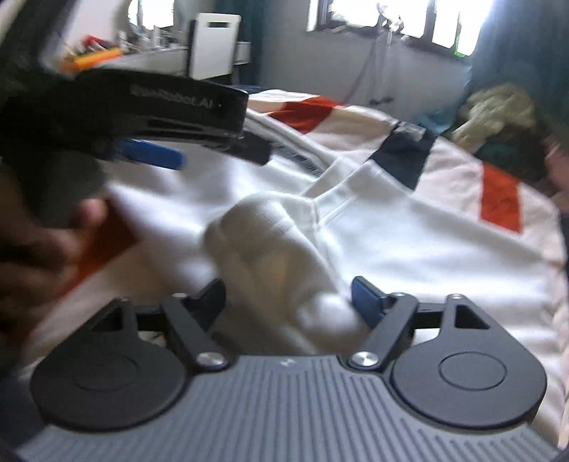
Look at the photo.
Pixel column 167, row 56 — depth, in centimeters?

111.5

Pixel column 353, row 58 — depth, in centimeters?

144.9

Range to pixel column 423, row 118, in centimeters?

123.5

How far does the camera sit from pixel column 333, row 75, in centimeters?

157.0

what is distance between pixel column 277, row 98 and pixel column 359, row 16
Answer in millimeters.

1457

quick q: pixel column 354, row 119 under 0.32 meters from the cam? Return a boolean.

false

